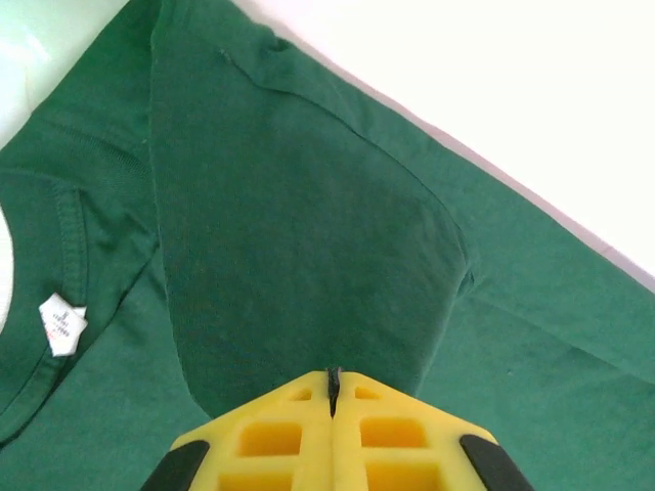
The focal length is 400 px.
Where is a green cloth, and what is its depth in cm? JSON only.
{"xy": [199, 161], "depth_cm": 20.3}
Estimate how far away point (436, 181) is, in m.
0.249
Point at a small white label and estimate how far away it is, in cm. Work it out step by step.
Location: (64, 324)
Opposite edges: (58, 294), (74, 352)
Size in pixels = sqrt((74 - 58)**2 + (352 - 294)**2) = 60 px
Real size ~ 3.1 cm
Distance from the camera = focal length * real size / size in pixels = 400 * 3.1 / 60 = 20.7 cm
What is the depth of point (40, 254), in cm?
19.0
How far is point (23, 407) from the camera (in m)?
0.200
